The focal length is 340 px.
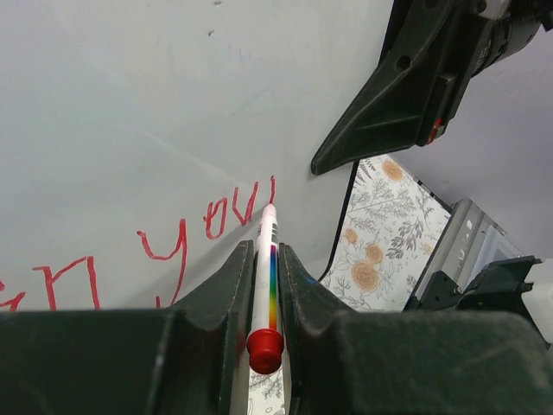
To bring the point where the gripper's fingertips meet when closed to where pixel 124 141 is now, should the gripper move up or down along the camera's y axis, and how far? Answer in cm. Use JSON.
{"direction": "up", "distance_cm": 4.6}

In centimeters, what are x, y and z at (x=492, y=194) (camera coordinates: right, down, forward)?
(38.4, -2.7, 57.7)

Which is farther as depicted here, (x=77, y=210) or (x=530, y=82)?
(x=530, y=82)

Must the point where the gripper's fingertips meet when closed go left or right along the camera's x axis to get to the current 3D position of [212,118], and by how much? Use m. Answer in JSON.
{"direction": "left", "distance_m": 0.025}

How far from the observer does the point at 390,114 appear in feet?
0.72

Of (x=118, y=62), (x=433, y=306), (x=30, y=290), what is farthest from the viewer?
(x=433, y=306)

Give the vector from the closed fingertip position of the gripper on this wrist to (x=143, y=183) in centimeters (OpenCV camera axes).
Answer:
(-5.6, -3.0, 0.3)

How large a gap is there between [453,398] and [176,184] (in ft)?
0.49

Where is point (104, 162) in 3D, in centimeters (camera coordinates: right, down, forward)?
(-6.7, -2.0, 13.7)

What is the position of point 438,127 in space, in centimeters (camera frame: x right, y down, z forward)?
(11.5, -5.6, 22.8)

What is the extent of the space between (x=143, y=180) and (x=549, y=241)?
0.67 m

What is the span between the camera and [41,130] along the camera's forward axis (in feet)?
0.39

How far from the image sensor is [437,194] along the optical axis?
2.074 feet

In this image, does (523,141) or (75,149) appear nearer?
(75,149)

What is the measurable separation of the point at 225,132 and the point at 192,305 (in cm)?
10.5

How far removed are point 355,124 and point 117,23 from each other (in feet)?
0.47

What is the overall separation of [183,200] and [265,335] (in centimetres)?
10.0

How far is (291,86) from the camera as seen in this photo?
0.17 m

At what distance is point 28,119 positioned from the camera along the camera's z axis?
0.12 metres

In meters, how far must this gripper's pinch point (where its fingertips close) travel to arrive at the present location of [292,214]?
0.10

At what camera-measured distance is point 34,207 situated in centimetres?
13.0

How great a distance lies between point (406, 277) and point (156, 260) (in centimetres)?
37.8

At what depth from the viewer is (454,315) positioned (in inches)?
1.35

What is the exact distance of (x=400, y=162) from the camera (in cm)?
60.3

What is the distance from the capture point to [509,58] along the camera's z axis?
17.74 inches

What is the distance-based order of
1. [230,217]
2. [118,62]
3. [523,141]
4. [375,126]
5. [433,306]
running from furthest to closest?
1. [523,141]
2. [433,306]
3. [375,126]
4. [230,217]
5. [118,62]
